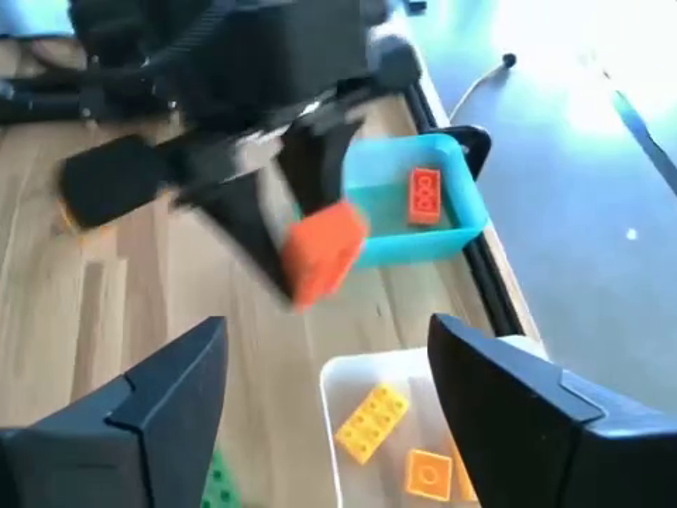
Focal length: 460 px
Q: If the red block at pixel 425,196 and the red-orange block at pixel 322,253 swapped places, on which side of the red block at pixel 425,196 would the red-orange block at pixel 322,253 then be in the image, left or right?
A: right
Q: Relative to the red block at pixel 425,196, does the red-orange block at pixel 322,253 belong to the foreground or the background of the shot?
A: the foreground
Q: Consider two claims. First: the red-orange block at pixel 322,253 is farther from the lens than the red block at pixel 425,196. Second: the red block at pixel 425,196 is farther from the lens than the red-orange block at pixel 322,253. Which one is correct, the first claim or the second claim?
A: the second claim
